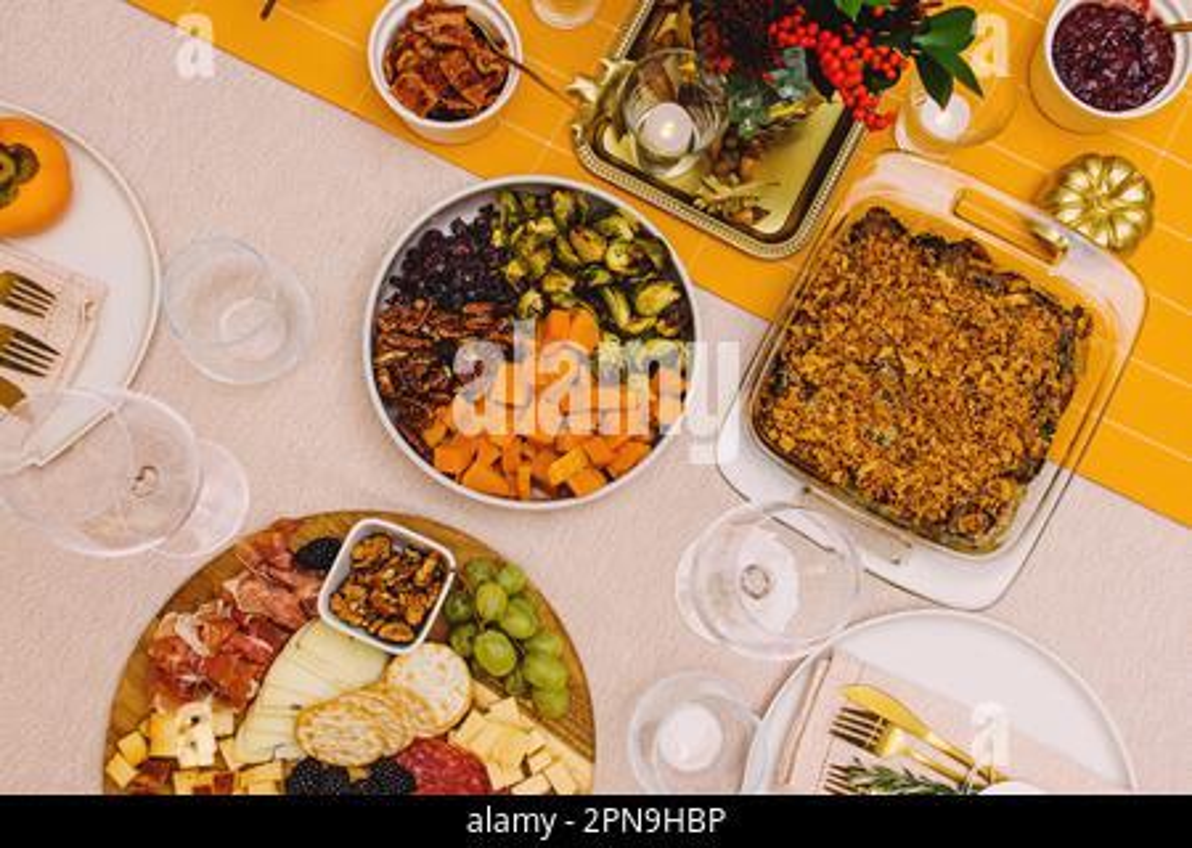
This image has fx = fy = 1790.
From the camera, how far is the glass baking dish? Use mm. About 1195mm.
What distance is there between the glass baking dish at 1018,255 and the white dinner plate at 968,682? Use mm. Close to 284mm.
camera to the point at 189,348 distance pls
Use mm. It's 1155mm away.
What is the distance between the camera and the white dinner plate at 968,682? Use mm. Maybe 1174mm.
